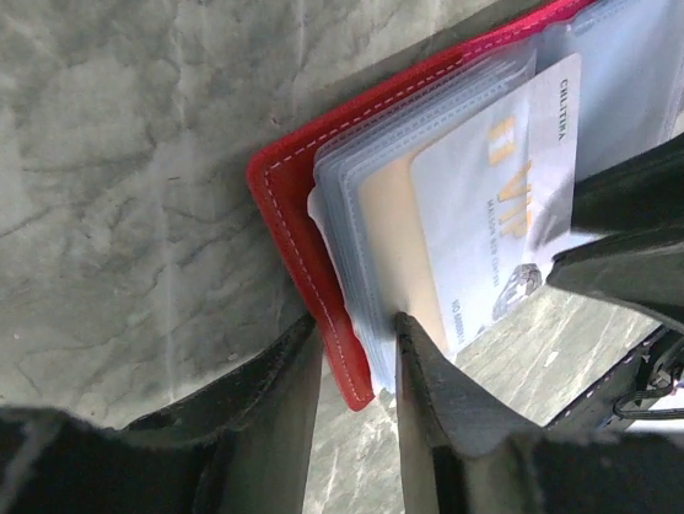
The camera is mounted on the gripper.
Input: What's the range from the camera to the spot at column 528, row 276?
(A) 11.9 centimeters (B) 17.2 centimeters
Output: (B) 17.2 centimeters
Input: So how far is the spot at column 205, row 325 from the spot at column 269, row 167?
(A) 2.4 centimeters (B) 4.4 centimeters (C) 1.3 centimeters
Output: (B) 4.4 centimeters
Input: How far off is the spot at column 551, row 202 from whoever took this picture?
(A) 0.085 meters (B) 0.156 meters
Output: (B) 0.156 meters
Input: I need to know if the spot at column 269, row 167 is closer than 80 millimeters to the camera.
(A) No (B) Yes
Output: (A) No
